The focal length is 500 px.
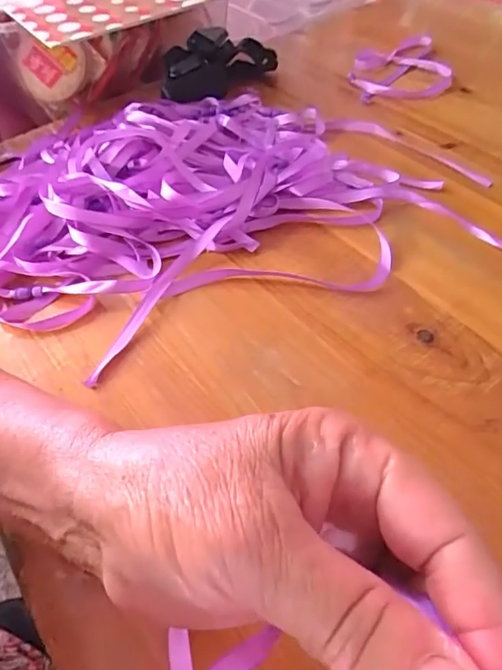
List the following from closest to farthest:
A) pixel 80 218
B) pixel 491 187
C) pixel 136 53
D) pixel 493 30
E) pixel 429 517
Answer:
pixel 429 517 → pixel 80 218 → pixel 491 187 → pixel 136 53 → pixel 493 30

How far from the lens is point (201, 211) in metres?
0.404

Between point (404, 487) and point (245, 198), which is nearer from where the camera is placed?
point (404, 487)

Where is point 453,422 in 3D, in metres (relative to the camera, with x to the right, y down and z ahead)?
(0.119, 0.051, 0.293)

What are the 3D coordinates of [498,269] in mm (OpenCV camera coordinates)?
(181, -48, 366)

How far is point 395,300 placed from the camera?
0.354 metres

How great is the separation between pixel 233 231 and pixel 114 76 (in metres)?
0.367

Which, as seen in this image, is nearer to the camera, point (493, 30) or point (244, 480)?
point (244, 480)

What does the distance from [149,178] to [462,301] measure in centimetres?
27.3

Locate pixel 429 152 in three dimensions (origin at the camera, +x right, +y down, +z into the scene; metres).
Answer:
(0.168, -0.172, 0.471)

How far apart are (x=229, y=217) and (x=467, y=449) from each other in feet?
0.795

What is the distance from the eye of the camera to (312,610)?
0.110 metres

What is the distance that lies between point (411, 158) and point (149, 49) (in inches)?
14.25

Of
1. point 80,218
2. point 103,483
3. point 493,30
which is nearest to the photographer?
point 103,483

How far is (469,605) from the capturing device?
0.113m

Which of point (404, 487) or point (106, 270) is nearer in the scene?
point (404, 487)

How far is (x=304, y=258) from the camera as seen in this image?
1.296 ft

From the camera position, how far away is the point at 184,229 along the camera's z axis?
16.09 inches

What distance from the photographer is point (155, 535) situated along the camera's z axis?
4.89 inches

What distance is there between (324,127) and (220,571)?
463 millimetres

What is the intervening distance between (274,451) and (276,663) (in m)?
0.147

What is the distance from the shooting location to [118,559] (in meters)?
0.139

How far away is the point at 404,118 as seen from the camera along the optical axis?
52.4cm
